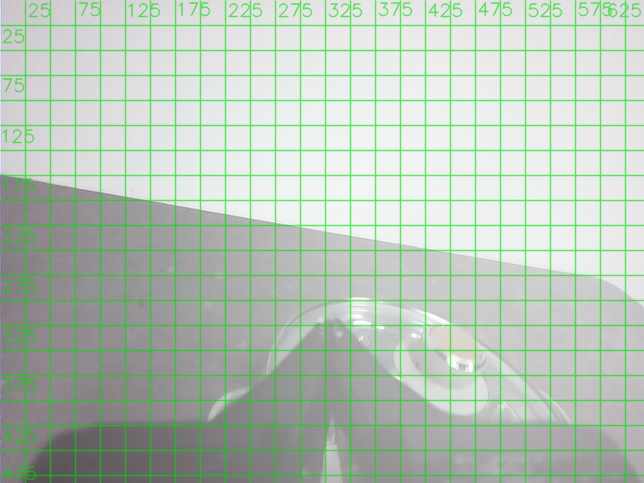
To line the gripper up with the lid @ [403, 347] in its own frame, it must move one hundred seventeen millimetres down.
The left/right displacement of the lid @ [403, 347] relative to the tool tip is fifty-three millimetres right.
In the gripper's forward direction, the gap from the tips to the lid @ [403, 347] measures one hundred sixty-nine millimetres.
